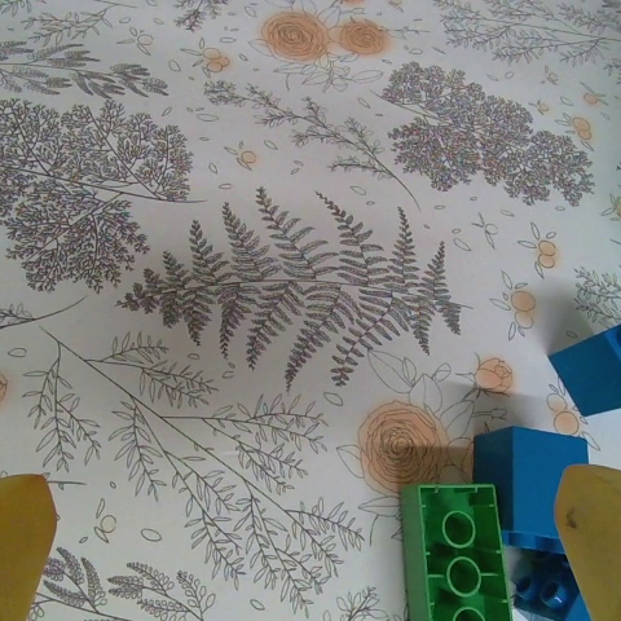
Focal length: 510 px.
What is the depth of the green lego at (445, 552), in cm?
18.4
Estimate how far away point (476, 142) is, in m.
0.285
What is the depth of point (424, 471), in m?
0.214
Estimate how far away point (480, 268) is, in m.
0.255
